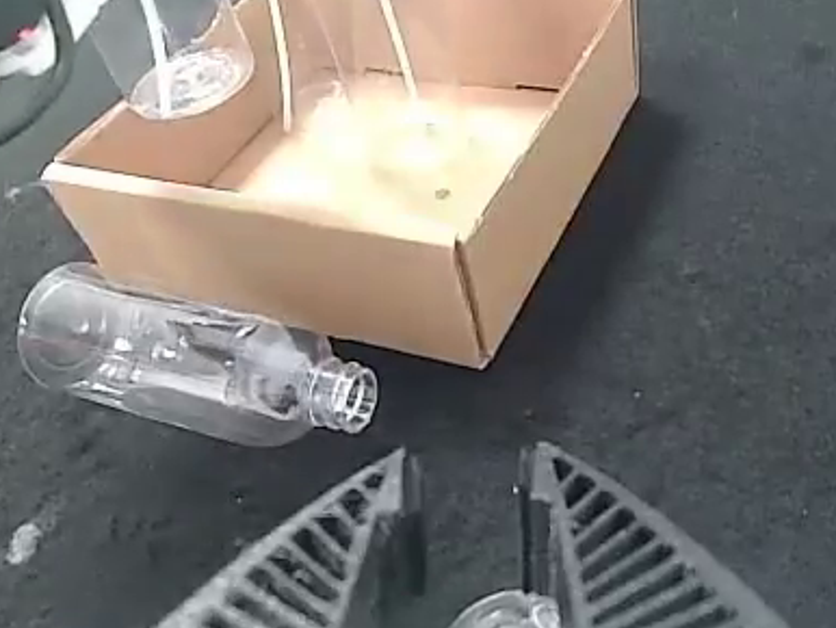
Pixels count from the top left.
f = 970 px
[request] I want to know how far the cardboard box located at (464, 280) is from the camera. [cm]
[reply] around 25.8 cm
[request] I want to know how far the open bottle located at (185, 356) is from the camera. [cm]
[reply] around 26.8 cm
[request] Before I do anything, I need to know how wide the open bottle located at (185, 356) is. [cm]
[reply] around 3.6 cm
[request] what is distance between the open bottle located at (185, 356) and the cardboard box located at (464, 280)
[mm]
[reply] around 80 mm
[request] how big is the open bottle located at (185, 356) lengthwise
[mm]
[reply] around 108 mm
